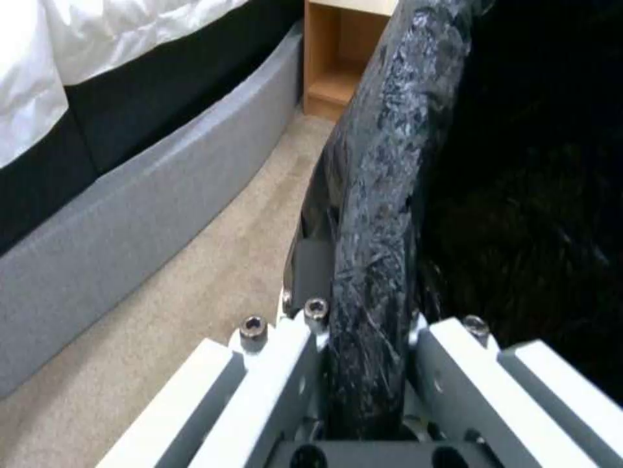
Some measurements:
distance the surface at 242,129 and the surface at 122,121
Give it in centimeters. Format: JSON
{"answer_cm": 27.8}
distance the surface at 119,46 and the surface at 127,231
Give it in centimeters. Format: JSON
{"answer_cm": 23.4}
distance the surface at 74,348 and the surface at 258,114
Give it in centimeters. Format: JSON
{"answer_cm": 54.1}
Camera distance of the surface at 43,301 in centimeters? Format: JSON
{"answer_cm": 48.4}
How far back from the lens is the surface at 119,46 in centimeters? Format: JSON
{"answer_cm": 46.2}
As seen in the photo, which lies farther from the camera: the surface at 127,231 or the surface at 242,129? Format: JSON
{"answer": "surface at 242,129"}
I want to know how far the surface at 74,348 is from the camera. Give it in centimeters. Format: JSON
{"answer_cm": 53.7}
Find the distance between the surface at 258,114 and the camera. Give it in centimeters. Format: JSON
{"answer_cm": 81.2}
